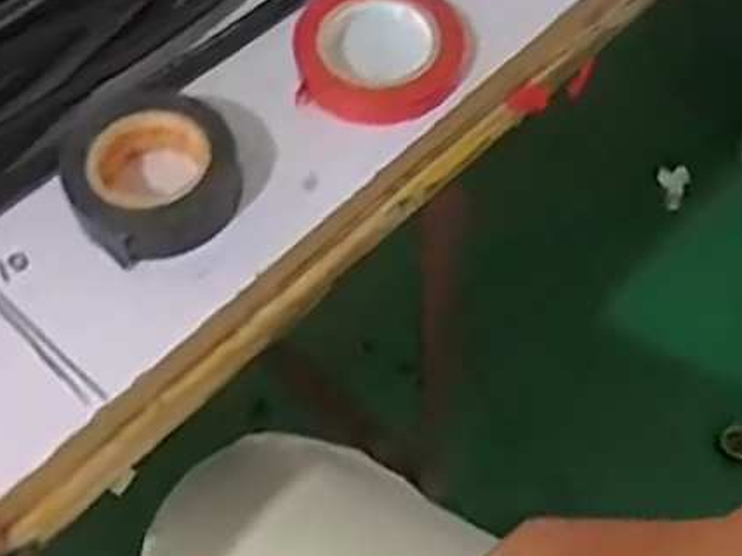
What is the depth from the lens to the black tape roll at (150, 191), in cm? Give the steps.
Edges: (59, 179), (243, 179)
True size across the line of sight ≈ 5.8 cm
Apparent size = 243 − 59 = 184 px
Focal length ≈ 1030 px
Distance = focal length × true size / apparent size = 1030 × 5.8 / 184 = 32.5 cm
